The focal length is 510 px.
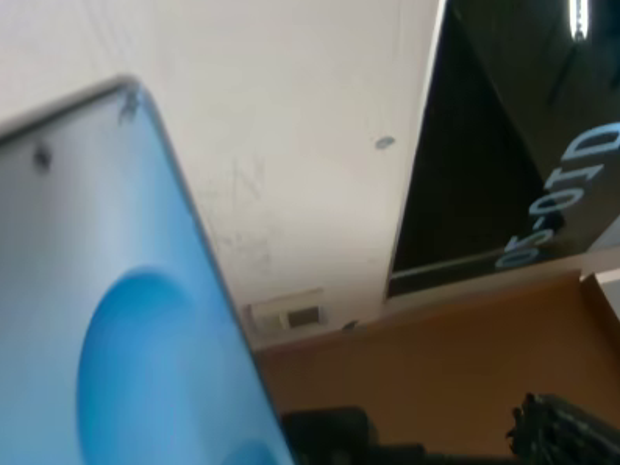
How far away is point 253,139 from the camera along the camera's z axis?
460 mm

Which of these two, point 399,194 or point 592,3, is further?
point 399,194

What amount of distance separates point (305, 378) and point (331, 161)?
546mm

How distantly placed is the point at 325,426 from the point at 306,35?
0.907ft

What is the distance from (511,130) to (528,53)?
0.118 m

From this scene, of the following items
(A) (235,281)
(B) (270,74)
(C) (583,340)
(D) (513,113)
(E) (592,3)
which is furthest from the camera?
(C) (583,340)

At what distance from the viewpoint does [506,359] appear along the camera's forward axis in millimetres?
943

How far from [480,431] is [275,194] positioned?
2.014 ft

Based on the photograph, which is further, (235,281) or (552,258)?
(552,258)

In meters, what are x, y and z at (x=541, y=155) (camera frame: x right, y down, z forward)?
(0.300, -0.101, 0.668)

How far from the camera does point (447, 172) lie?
2.137 feet

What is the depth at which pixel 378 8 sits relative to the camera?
0.368 m

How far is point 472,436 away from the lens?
881 millimetres

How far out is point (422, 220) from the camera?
0.754 meters

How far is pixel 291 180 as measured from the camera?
1.718 ft

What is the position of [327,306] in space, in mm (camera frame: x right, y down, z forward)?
(28, 124, 852)

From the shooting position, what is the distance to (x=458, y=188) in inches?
27.35

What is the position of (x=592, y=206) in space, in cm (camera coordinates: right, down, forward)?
(46.2, -4.2, 84.1)

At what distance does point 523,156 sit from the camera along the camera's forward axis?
0.662 meters

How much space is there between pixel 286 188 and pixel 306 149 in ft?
0.208

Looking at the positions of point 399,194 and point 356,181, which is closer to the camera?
point 356,181

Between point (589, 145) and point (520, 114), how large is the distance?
0.521ft

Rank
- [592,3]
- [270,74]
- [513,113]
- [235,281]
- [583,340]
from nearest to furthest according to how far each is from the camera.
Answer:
[270,74], [592,3], [513,113], [235,281], [583,340]
